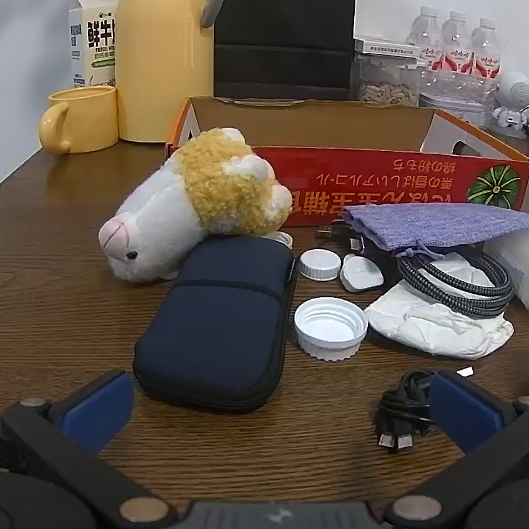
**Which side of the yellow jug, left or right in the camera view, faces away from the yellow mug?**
Right.

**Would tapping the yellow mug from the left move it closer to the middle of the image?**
Yes.

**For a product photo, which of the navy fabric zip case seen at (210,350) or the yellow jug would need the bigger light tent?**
The yellow jug.

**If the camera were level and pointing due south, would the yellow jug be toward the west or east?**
East.

